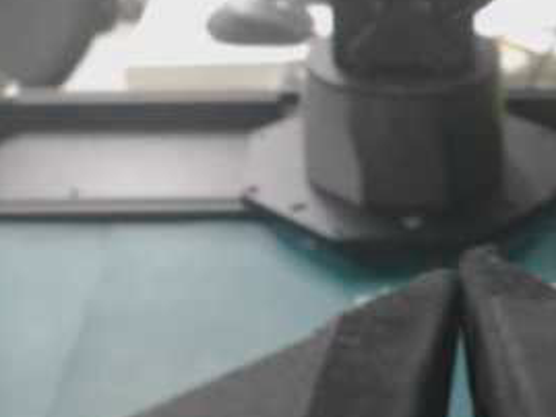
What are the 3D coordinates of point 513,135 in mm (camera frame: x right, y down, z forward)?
(151, -47, 858)

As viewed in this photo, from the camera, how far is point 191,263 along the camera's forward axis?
0.754 metres

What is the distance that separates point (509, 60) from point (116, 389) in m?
0.572

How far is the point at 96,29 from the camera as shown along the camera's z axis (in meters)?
1.804

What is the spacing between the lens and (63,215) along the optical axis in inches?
31.48

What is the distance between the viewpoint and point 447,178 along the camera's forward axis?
777 millimetres

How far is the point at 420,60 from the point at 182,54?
1.326 ft

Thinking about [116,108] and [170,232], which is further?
[116,108]

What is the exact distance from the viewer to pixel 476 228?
2.476ft

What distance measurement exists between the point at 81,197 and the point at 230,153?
4.25 inches

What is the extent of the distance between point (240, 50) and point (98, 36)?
798 mm

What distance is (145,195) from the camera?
84.3 cm

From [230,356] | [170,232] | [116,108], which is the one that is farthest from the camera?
[116,108]

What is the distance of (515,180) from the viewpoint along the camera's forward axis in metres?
0.803

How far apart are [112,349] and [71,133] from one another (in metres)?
0.279

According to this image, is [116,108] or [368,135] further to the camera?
[116,108]

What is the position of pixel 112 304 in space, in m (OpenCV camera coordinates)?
(-0.087, 0.051, 0.718)

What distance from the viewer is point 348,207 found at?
0.787m

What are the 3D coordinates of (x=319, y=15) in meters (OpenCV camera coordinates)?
(0.037, -0.170, 1.197)

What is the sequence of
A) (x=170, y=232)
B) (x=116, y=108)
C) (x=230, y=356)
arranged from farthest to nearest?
(x=116, y=108) > (x=170, y=232) > (x=230, y=356)

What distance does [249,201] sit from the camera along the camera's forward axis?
80.4 cm

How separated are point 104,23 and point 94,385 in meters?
1.255
